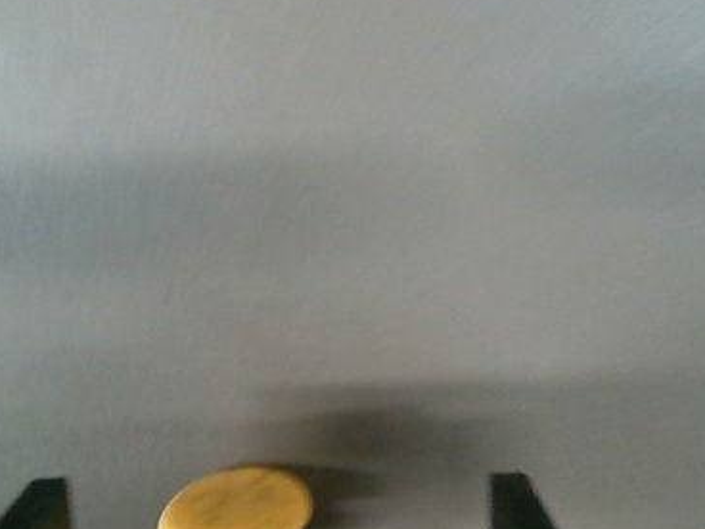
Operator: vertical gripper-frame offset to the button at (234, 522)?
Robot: 1.7 centimeters down relative to the gripper axis.
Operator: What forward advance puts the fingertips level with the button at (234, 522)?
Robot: 1.6 centimeters ahead.
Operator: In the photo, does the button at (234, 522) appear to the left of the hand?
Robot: yes
